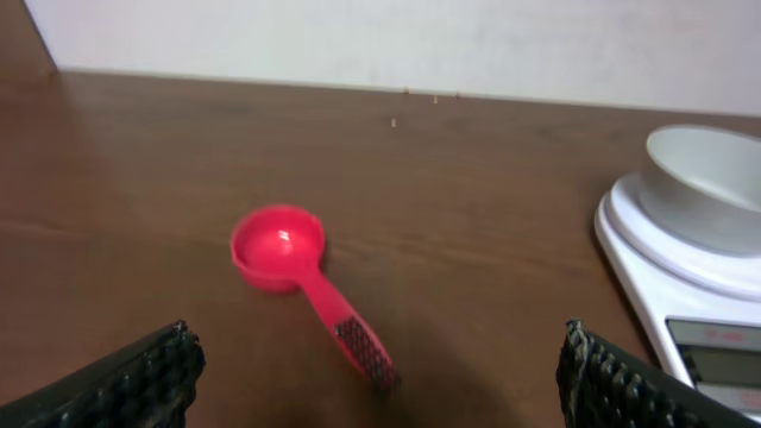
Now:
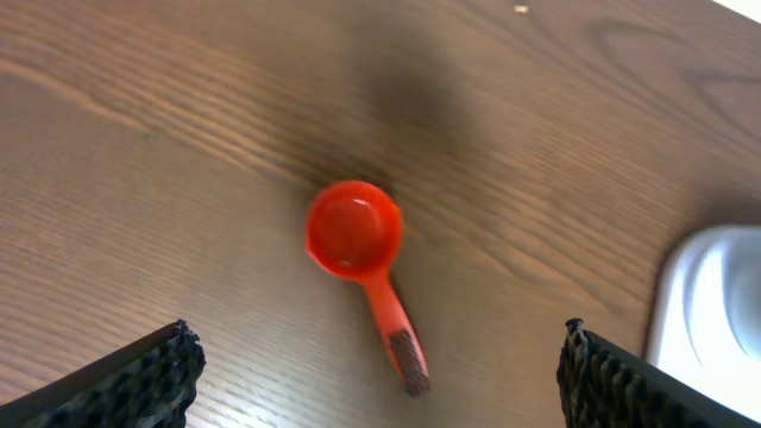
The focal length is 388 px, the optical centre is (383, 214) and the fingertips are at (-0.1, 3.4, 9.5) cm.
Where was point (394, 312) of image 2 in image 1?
[337, 302]
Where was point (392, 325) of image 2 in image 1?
[338, 315]
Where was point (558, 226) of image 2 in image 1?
[481, 227]
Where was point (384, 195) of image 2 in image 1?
[304, 212]
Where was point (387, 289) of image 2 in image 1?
[325, 283]
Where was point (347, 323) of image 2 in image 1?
[292, 336]
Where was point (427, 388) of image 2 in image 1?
[395, 379]
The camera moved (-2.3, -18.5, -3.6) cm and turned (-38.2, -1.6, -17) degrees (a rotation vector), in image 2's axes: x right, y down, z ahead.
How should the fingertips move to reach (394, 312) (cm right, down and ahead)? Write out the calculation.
In image 1: (337, 302)
Lens distortion: small
Corrected for the turn = (337, 302) rotated by (38.2, 1.6, 17) degrees = (361, 16)
Parallax in y = 16 - 312 = -296 px
Pixels from centre = 16 - 214 = -198 px
Depth = (focal length * move down - pixels from centre * move ahead) / parallax = (388 * (-18.5) - (-198) * (-3.6)) / (-296) = (-7178 - 712.8) / (-296) = -7890.8 / (-296) = 26.7 cm
Right of the camera = (x - centre x) * depth / focal length = (394 - 383) * 26.7 / 388 = 0.8 cm
Down from the camera = (y - centre y) * depth / focal length = (312 - 214) * 26.7 / 388 = 6.7 cm
Offset = (right, down, depth) - fingertips = (0.8, 6.7, 26.7) - (-0.1, 3.4, 9.5) = (0.9, 3.3, 17.2) cm
Between the fingers? no
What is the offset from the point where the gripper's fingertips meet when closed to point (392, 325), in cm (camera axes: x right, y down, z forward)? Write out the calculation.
In image 1: (338, 315)
Lens distortion: small
Corrected for the turn = (338, 315) rotated by (38.2, 1.6, 17) degrees = (359, 31)
Parallax in y = 31 - 325 = -294 px
Pixels from centre = 31 - 214 = -183 px
Depth = (focal length * move down - pixels from centre * move ahead) / parallax = (388 * (-18.5) - (-183) * (-3.6)) / (-294) = (-7178 - 658.8) / (-294) = -7836.8 / (-294) = 26.7 cm
Right of the camera = (x - centre x) * depth / focal length = (392 - 383) * 26.7 / 388 = 0.6 cm
Down from the camera = (y - centre y) * depth / focal length = (325 - 214) * 26.7 / 388 = 7.6 cm
Offset = (right, down, depth) - fingertips = (0.6, 7.6, 26.7) - (-0.1, 3.4, 9.5) = (0.7, 4.2, 17.2) cm
Between the fingers? no
